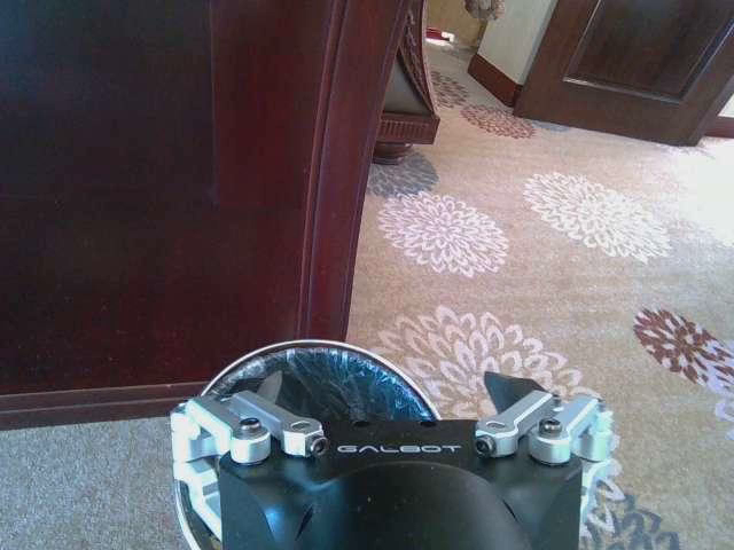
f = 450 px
deeper object, the spot at pixel (118, 258) vs the spot at pixel (501, 116): spot at pixel (501, 116)
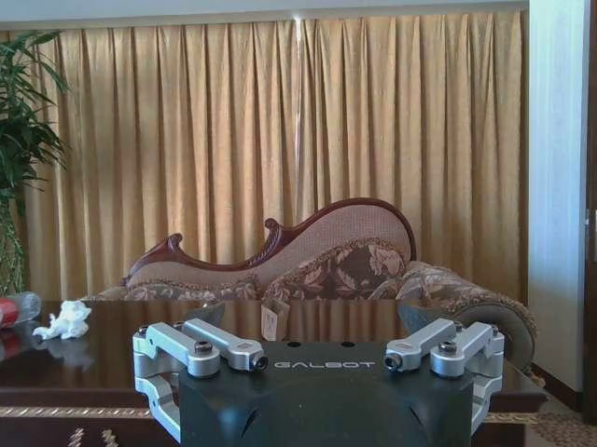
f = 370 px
deeper object, the spot at pixel (357, 290) vs the spot at pixel (367, 169): spot at pixel (367, 169)
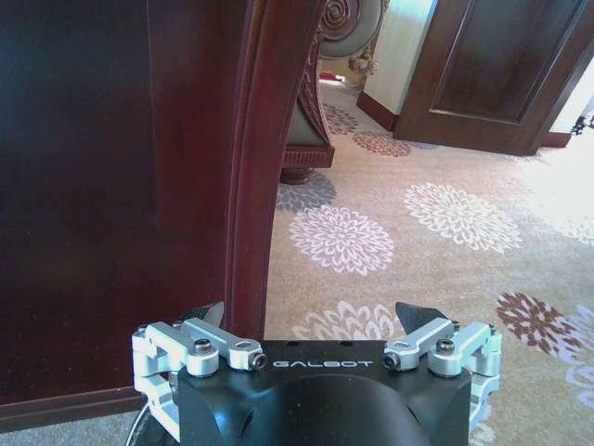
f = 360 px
deeper object, the spot at pixel (510, 299) vs the spot at pixel (534, 409): spot at pixel (510, 299)
